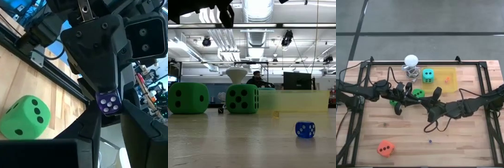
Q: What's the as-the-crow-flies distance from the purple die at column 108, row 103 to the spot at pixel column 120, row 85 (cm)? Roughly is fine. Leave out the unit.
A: 4
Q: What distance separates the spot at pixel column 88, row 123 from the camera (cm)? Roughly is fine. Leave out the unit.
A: 7
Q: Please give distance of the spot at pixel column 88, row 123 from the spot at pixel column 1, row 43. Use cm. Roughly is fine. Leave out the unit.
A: 51
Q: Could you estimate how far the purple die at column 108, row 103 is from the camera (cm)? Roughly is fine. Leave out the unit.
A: 9
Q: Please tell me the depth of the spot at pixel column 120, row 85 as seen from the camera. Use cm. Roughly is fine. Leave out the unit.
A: 13
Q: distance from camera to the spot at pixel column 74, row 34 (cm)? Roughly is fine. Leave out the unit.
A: 13
